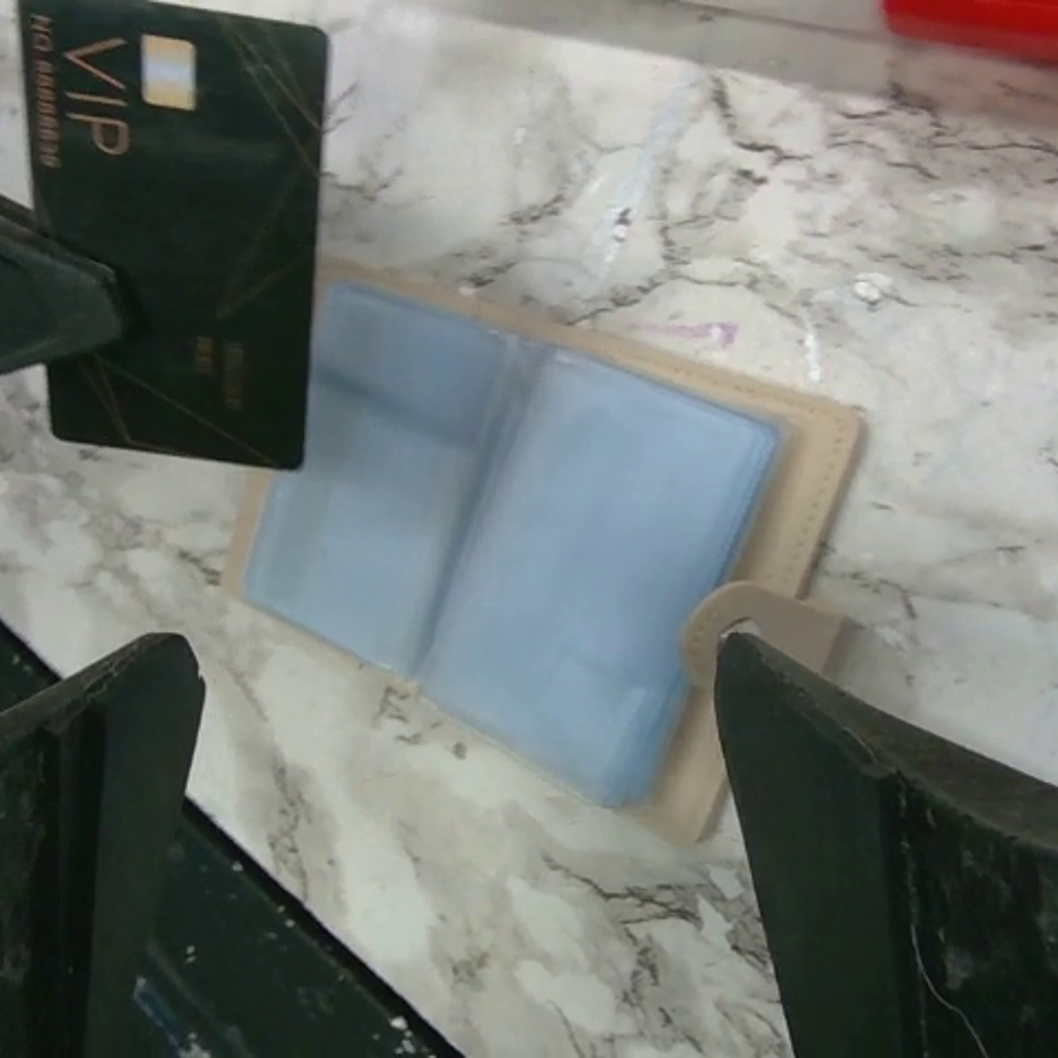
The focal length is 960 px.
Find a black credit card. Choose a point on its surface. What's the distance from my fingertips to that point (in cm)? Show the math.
Where the fingertips would meet: at (452, 657), depth ≈ 14.9 cm
Black credit card: at (173, 89), depth ≈ 16.5 cm
Forward = object depth - fingertip depth = 16.5 - 14.9 = 1.6 cm
Right of the fingertips ≈ -4.9 cm
Down from the fingertips ≈ -9.6 cm
Distance = √(forward² + right² + down²) = √(1.6² + (-4.9)² + (-9.6)²) = 10.9 cm
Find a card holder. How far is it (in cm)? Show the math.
Pixel: (554, 474)
Edge pixels: (485, 734), (615, 341)
Apparent size = √((615 - 485)² + (734 - 341)²) = 414 px
Actual size ≈ 10.2 cm
Distance = focal length · actual size / apparent size = 960 · 10.2 / 414 = 23.7 cm
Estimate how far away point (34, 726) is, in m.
0.102
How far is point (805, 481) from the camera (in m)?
0.209
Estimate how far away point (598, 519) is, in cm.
22.3
